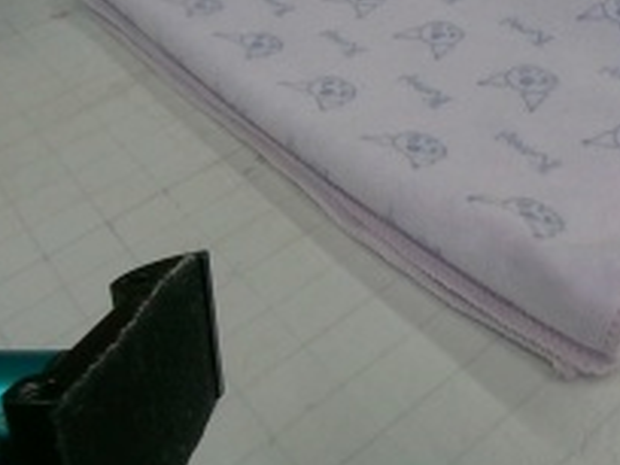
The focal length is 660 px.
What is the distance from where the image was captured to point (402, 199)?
0.699 feet

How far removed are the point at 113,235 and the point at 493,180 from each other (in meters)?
0.138

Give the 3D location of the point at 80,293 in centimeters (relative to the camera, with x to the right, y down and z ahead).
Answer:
(-7.6, 2.1, 23.6)

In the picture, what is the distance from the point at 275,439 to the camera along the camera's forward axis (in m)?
0.183

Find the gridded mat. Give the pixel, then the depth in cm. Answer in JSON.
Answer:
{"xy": [268, 399], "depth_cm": 19.2}

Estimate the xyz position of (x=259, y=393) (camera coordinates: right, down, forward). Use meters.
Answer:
(-0.014, 0.047, 0.194)

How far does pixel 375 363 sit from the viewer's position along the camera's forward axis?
19.3cm

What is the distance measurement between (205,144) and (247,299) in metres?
0.088

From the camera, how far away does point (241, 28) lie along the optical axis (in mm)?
317

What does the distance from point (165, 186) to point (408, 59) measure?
0.365ft

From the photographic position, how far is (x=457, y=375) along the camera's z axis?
0.604 feet

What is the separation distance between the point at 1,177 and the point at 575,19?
0.247 meters

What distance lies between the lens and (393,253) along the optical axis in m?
0.219

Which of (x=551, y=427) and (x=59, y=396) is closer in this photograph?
(x=59, y=396)

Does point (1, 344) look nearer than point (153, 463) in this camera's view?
No

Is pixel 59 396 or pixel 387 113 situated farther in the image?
pixel 387 113

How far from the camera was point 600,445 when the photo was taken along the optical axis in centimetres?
16.1

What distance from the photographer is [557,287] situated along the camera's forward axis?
171 millimetres
